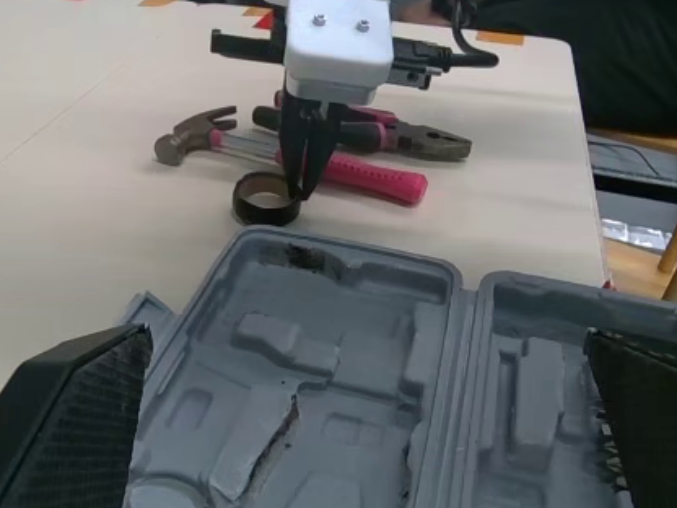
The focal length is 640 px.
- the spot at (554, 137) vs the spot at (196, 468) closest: the spot at (196, 468)
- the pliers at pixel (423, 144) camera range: 45.0cm
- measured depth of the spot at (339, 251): 33.7cm
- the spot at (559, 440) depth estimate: 25.5cm
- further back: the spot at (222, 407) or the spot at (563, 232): the spot at (563, 232)
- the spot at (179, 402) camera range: 25.7cm
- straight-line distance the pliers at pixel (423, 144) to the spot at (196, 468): 28.9cm
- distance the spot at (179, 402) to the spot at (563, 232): 24.8cm
